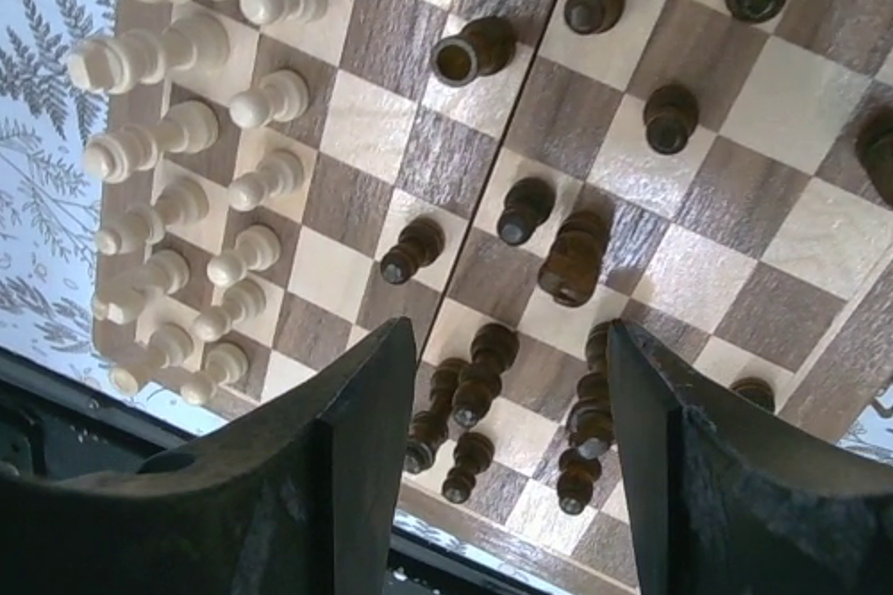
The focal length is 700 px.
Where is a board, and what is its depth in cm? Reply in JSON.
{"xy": [754, 240], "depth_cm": 21.3}
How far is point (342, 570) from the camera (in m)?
0.092
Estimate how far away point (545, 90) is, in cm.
21.1
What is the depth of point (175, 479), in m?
0.066
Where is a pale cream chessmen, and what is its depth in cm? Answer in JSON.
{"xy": [116, 154], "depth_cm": 20.8}
